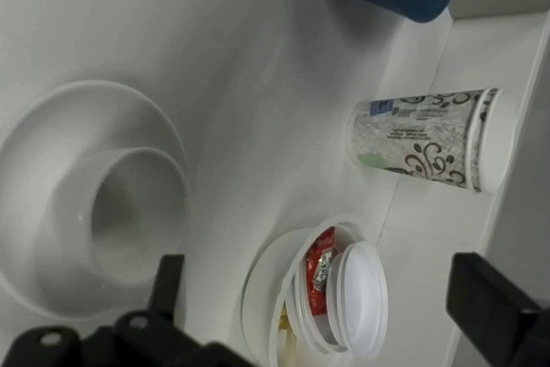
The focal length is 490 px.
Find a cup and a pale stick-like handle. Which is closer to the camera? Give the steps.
Cup: at (76, 216), depth ≈ 23.1 cm
Pale stick-like handle: at (289, 355), depth ≈ 36.2 cm
Depths: 23.1 < 36.2
Closer to the camera: cup
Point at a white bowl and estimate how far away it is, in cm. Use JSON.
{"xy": [266, 291], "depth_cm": 36.6}
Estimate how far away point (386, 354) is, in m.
0.512
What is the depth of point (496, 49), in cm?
57.4
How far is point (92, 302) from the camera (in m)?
0.263
